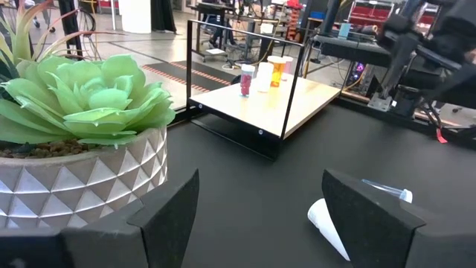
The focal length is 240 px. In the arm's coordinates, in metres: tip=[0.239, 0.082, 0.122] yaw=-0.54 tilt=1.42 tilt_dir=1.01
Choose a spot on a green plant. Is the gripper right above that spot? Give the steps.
Green plant: pixel (86, 100)
Where the gripper would land: below the picture
Gap right in the picture ≈ -0.098 m
Gap up in the picture ≈ 0.039 m
Picture right, in the arm's axes = (cos(yaw), sin(yaw)) = (cos(-0.54), sin(-0.54)) = (0.858, -0.514)
Picture up, in the arm's axes = (-sin(yaw), cos(yaw)) = (0.514, 0.858)
Move = gap right · picture right + gap up · picture up = -0.098 · (0.858, -0.514) + 0.039 · (0.514, 0.858) = (-0.064, 0.084) m
Target = tip + move = (0.239, 0.082) + (-0.064, 0.084) = (0.175, 0.166) m
Length of the move = √((-0.064)² + 0.084²) = 0.106 m
Lined up (within 0.02 m)? 0.106 ≥ 0.02, so no
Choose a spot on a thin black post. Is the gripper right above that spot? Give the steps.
Thin black post: pixel (288, 112)
Where the gripper would land: below the picture
Gap right in the picture ≈ 0.070 m
Gap up in the picture ≈ 0.248 m
Picture right, in the arm's axes = (cos(yaw), sin(yaw)) = (cos(-0.54), sin(-0.54)) = (0.858, -0.514)
Picture up, in the arm's axes = (-sin(yaw), cos(yaw)) = (0.514, 0.858)
Move = gap right · picture right + gap up · picture up = 0.070 · (0.858, -0.514) + 0.248 · (0.514, 0.858) = (0.188, 0.177) m
Target = tip + move = (0.239, 0.082) + (0.188, 0.177) = (0.427, 0.259) m
Length of the move = √(0.188² + 0.177²) = 0.258 m
Lined up (within 0.02 m)? 0.258 ≥ 0.02, so no
